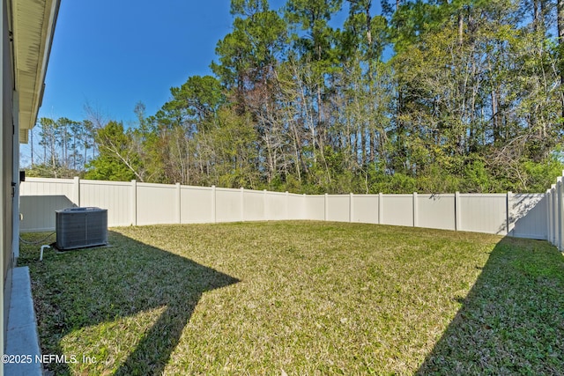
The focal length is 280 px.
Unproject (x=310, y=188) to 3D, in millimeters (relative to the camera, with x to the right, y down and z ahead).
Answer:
(1628, 50, 15758)

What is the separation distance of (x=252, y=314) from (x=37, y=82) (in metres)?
3.96

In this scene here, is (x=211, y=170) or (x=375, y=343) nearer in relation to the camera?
(x=375, y=343)

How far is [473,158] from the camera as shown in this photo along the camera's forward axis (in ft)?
38.4

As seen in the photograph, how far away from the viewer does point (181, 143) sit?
63.1 ft

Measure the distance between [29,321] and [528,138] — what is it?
562 inches

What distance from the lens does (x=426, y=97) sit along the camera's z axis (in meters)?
13.8

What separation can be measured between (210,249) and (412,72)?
1293 centimetres

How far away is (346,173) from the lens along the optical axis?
15.2m

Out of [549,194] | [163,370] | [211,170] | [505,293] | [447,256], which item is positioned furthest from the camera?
[211,170]

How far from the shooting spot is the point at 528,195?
8.54m

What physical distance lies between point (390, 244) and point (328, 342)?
196 inches

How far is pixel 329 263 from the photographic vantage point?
4484mm

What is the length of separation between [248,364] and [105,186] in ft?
24.8

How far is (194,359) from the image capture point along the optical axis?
6.08 feet

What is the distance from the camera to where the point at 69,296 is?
107 inches

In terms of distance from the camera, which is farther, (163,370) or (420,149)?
(420,149)

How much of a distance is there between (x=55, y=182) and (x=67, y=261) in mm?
3917

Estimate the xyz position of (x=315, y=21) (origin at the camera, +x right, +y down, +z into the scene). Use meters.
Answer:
(2.11, -10.38, 17.27)

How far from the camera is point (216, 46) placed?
782 inches

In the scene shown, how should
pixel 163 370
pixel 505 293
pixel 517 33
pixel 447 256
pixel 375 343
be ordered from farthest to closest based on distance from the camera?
pixel 517 33, pixel 447 256, pixel 505 293, pixel 375 343, pixel 163 370

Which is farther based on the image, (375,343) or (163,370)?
(375,343)

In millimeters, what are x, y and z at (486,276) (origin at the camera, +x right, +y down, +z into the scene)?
(2798, 1221, 3801)
